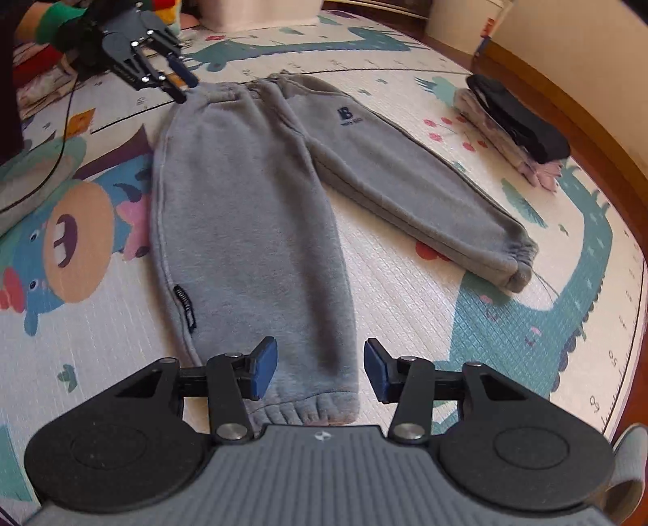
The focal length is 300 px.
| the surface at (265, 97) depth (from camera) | 37.7 centimeters |
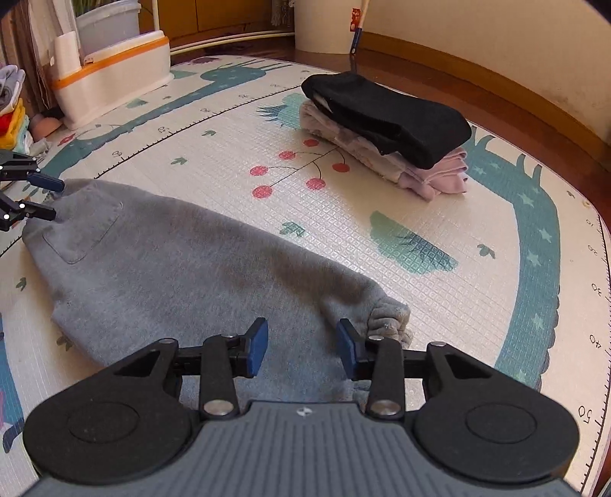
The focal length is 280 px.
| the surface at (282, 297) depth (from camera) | 19.6 centimeters |
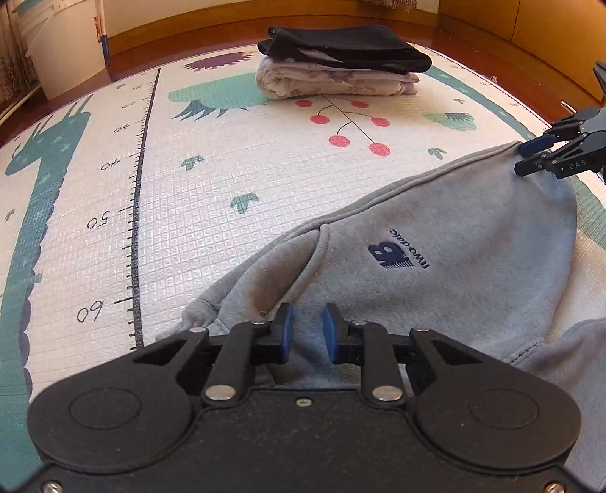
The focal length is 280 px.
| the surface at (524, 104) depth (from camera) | 47.6 centimeters |
